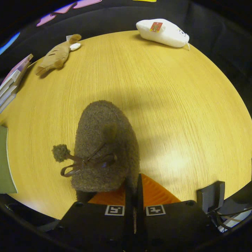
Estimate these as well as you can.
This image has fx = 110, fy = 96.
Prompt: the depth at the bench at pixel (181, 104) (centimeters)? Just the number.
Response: 19

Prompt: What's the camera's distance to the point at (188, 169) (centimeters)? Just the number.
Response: 15

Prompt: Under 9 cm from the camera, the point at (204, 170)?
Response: no

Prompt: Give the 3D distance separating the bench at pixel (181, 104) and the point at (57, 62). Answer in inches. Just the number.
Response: 15

